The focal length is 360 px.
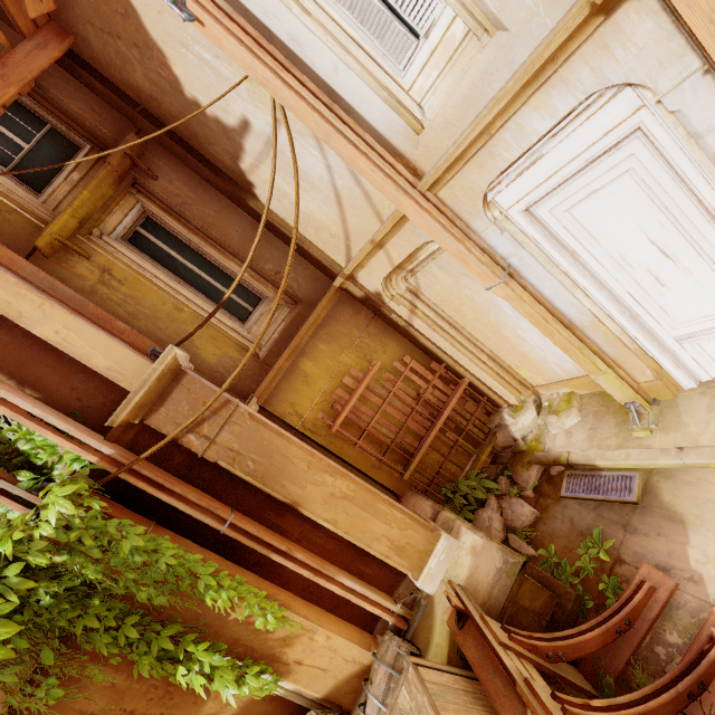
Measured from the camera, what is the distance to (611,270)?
165 inches

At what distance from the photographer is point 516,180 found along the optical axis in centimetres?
376

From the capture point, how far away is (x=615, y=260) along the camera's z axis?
411cm

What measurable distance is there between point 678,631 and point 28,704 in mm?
6336

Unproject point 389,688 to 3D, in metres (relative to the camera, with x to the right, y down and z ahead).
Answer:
(0.35, 3.66, 3.95)

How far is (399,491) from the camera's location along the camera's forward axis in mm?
6648

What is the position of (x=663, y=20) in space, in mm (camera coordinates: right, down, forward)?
(2085, -2298, 2439)

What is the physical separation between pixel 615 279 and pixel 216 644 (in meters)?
6.07

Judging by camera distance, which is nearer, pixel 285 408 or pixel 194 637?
pixel 194 637

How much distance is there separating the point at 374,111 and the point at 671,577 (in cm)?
613

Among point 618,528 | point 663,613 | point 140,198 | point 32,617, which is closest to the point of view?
point 32,617

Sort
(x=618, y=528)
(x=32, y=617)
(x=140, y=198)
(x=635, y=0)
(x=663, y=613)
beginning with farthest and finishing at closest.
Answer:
(x=140, y=198) > (x=618, y=528) > (x=663, y=613) > (x=32, y=617) > (x=635, y=0)

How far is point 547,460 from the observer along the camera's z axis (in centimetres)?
600

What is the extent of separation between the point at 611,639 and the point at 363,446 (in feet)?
12.7

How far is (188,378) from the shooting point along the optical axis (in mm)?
3959

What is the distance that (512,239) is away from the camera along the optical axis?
427 centimetres

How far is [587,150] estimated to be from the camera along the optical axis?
10.8 feet

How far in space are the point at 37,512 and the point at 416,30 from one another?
239 inches

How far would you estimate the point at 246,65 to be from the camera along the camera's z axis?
143 inches

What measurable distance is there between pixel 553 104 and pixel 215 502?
17.0 feet

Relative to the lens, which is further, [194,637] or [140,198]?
[140,198]

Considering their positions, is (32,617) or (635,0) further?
(32,617)

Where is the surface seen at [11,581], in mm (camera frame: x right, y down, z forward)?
(-3087, 2000, 3191)
